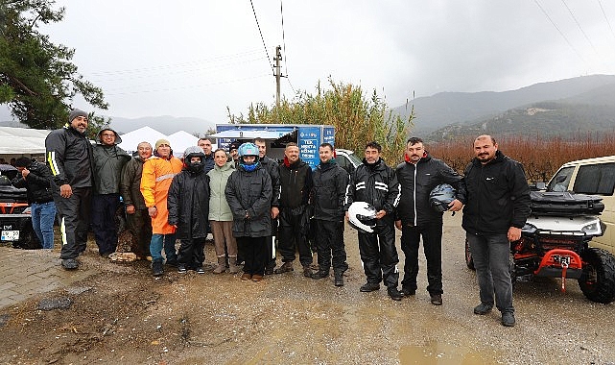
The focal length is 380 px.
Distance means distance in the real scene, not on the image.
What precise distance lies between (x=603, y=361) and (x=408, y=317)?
1.65 metres

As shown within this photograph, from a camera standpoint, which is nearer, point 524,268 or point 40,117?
point 524,268

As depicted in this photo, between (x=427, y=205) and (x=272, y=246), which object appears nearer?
(x=427, y=205)

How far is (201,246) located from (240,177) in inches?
50.5

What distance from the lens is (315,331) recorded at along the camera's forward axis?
146 inches

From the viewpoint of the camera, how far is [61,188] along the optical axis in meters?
4.73

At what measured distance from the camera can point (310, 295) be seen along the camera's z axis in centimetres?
467

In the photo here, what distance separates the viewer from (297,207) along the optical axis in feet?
17.3

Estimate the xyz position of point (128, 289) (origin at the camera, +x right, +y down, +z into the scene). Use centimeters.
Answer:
(-222, 132, 466)

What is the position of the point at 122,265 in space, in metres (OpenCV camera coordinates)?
(-2.66, 1.19, 5.42)

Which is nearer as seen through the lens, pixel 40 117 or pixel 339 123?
pixel 339 123

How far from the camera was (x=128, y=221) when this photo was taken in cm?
571

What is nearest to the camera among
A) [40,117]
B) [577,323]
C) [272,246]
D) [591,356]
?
[591,356]

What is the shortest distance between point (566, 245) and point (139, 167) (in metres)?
5.56

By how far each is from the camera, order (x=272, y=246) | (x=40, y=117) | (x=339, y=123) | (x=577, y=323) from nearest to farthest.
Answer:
(x=577, y=323), (x=272, y=246), (x=339, y=123), (x=40, y=117)

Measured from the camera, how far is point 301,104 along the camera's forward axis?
13.9 meters

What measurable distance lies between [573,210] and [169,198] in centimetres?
498

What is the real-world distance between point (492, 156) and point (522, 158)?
60.9 ft

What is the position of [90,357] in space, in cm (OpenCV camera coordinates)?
(-184, 149, 321)

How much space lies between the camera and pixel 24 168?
6.39 m

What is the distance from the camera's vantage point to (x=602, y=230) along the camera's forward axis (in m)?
4.38

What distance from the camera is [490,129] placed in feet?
259

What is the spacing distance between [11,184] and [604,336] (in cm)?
1000
